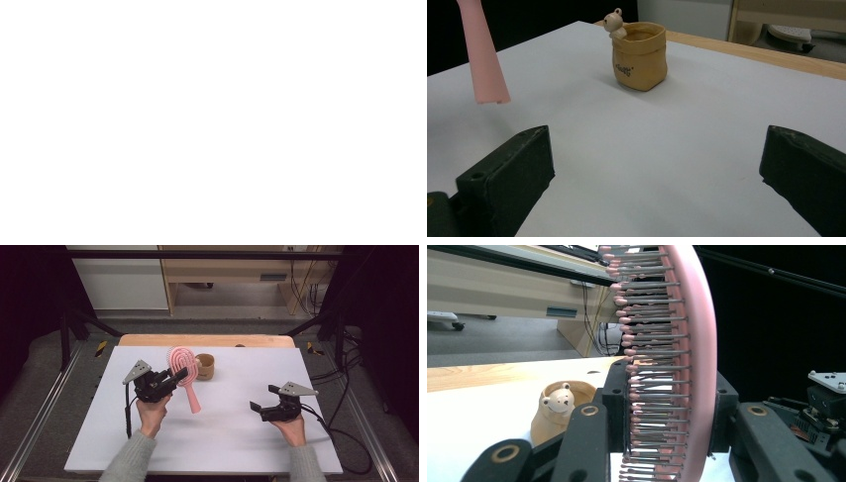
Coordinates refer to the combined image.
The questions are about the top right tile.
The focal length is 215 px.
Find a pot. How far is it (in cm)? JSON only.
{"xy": [640, 55], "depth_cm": 28.0}
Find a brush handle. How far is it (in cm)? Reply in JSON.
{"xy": [482, 55], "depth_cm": 19.5}
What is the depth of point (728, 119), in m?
0.26
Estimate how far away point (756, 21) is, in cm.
125.7
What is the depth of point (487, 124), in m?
0.30
